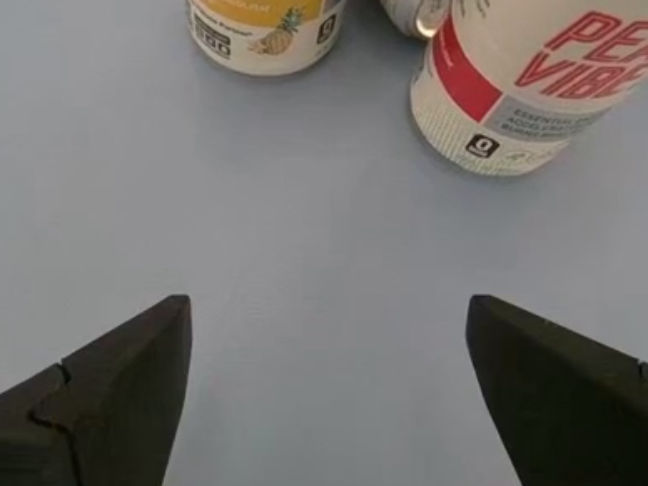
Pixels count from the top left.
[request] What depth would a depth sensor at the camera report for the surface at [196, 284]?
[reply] Approx. 0.172 m
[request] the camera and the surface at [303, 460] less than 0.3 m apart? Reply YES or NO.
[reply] YES
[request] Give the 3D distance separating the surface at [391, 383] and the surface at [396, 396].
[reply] Approx. 0.004 m
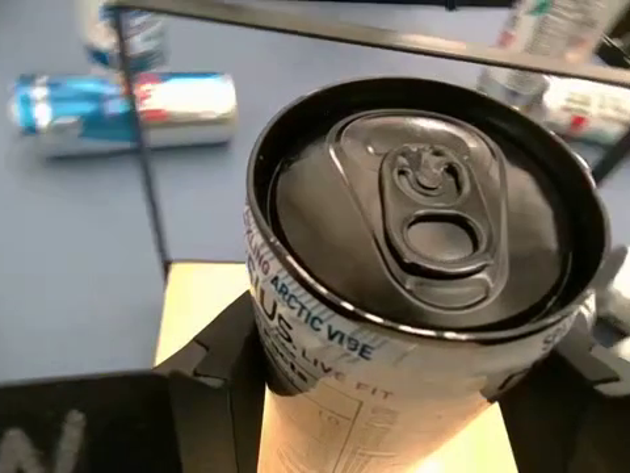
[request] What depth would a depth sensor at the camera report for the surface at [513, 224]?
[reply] Approx. 0.073 m
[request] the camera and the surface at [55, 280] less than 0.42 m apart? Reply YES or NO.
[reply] YES
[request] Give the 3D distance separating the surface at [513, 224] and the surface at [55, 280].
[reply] Approx. 0.261 m
